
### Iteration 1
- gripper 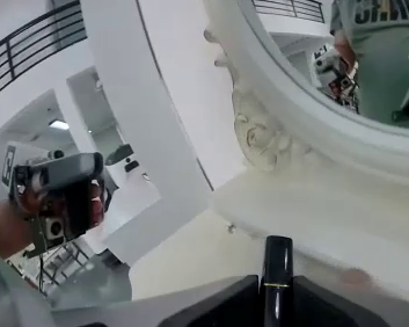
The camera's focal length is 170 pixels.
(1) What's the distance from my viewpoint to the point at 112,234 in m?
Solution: around 0.820 m
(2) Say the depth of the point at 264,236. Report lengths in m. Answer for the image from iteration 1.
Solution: around 0.226 m
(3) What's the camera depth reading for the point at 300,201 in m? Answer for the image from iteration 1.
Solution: around 0.247 m

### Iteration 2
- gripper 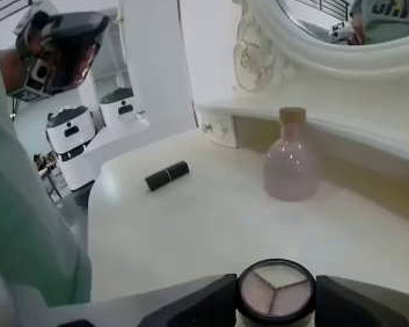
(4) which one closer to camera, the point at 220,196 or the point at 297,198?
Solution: the point at 297,198

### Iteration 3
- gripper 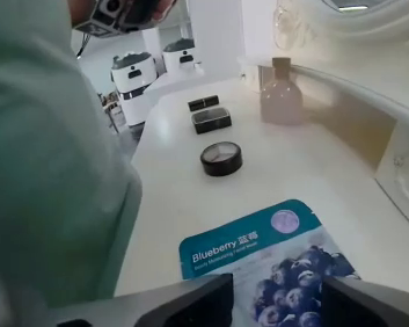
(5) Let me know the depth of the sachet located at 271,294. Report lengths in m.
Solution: around 0.087 m
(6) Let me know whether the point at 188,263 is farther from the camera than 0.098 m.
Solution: yes
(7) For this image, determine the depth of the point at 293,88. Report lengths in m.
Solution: around 0.256 m
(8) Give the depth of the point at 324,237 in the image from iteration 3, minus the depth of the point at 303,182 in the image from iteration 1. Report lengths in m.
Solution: -0.175 m
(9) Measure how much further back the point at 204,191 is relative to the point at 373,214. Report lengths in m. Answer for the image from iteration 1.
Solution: around 0.825 m
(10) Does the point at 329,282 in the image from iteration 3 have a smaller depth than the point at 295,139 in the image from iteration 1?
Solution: yes
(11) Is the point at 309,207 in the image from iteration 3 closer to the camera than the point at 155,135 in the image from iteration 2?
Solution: yes
